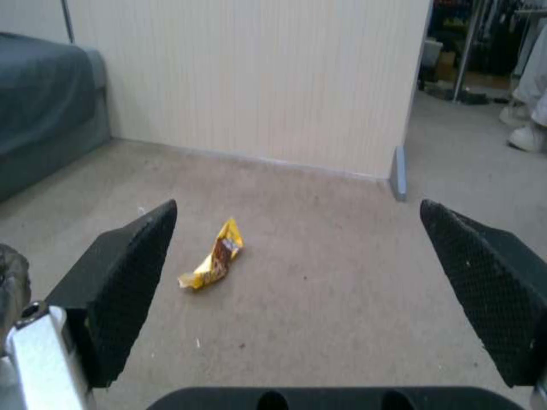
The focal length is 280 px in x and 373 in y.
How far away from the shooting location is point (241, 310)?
57.2 centimetres

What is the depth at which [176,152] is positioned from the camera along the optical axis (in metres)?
1.179

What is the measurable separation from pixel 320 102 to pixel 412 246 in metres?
0.511

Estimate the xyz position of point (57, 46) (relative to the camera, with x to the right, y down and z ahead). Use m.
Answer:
(-0.786, -0.439, 0.999)

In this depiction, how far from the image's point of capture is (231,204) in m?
0.890

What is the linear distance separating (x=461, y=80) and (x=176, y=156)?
265.0 centimetres

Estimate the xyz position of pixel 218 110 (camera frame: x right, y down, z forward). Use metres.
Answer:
(-0.225, -0.294, 1.126)

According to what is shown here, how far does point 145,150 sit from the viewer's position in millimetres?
1168

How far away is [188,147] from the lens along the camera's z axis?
1.216 meters

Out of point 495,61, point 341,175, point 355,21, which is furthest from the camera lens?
point 495,61

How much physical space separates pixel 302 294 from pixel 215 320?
190 millimetres

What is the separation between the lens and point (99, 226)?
76.8 cm

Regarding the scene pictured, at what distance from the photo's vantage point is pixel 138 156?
1.125 meters

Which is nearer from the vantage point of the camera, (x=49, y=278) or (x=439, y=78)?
(x=49, y=278)

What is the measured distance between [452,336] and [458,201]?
586mm

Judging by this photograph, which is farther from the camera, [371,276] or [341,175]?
[341,175]

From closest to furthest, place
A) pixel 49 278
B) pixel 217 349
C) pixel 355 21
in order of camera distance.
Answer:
pixel 217 349
pixel 49 278
pixel 355 21

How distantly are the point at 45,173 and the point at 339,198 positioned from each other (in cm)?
100.9

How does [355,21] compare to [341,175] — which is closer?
[355,21]

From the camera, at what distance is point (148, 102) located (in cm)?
116.8

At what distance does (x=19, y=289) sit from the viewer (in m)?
0.229

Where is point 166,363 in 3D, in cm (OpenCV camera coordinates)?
(-18.4, 20.1, 47.4)

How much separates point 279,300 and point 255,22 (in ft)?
2.453
